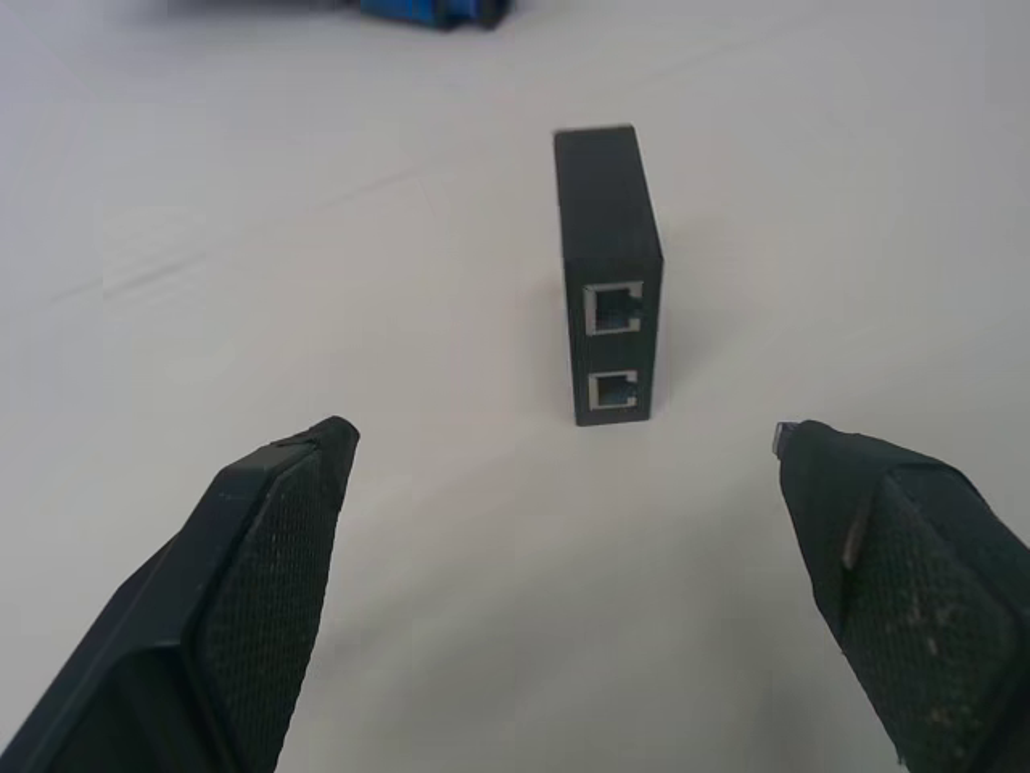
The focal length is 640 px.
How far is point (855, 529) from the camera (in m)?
0.08
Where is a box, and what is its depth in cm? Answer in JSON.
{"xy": [607, 274], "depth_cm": 13.3}
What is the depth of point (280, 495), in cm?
7.4
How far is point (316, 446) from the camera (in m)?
0.09
